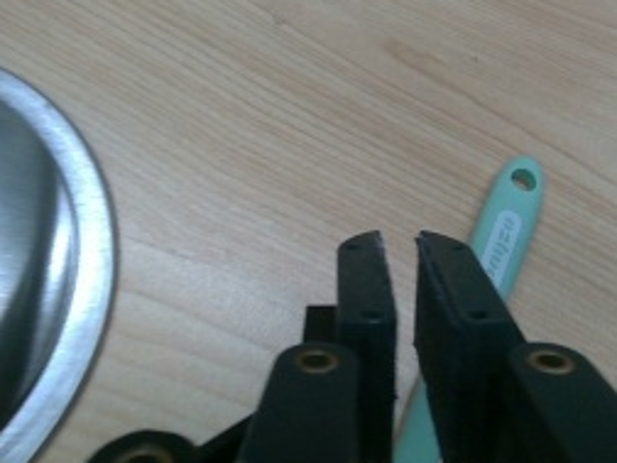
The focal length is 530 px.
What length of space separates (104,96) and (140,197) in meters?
0.037

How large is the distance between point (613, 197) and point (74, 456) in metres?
0.162

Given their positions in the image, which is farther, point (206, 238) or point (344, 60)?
point (344, 60)

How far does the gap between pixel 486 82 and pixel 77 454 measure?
15.6 centimetres

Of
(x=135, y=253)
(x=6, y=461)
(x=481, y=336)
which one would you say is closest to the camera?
(x=481, y=336)

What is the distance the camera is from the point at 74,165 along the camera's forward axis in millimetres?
152

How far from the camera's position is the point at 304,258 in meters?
0.146

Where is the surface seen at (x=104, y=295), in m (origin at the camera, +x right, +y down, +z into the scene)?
(-0.051, 0.016, 0.139)

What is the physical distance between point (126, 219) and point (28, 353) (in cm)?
4.1

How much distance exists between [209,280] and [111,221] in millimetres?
31

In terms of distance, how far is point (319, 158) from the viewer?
15.8cm

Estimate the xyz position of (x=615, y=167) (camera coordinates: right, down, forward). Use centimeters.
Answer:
(9.5, -2.0, 15.7)

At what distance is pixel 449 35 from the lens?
0.577 ft

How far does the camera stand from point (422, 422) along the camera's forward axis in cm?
12.2

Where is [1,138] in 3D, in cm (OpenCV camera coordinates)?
(-8.6, -2.6, 15.7)

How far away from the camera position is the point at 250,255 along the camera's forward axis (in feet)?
0.480

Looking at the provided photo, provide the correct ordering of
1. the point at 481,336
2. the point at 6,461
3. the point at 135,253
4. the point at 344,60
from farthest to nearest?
the point at 344,60 → the point at 135,253 → the point at 6,461 → the point at 481,336

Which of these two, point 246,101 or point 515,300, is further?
point 246,101

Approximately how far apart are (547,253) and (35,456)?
14.0 centimetres

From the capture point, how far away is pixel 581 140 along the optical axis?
16.1 centimetres

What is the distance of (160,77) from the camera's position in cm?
16.9

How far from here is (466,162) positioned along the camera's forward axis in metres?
0.158
